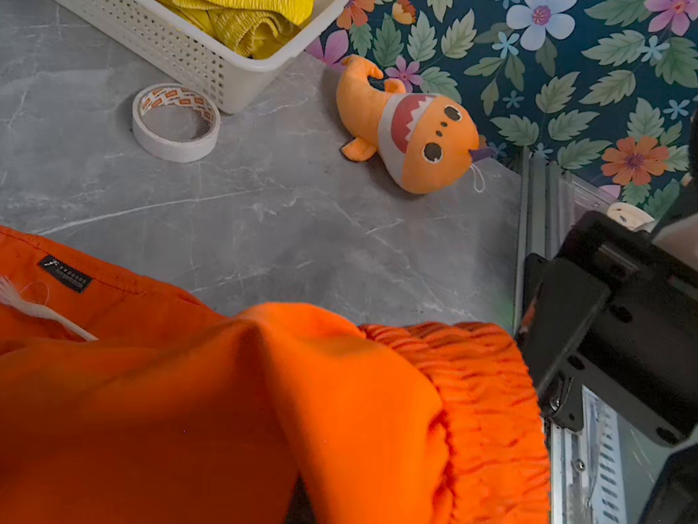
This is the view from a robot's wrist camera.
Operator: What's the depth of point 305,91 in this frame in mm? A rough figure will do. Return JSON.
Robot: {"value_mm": 607}
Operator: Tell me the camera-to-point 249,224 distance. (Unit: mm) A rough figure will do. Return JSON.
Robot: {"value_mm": 466}
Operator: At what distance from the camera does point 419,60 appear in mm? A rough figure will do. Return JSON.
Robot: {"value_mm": 691}
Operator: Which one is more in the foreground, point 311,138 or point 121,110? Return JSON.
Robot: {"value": "point 121,110"}
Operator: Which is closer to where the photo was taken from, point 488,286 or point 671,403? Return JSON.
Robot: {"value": "point 671,403"}
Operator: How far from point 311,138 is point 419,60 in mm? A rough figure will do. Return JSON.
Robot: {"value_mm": 253}
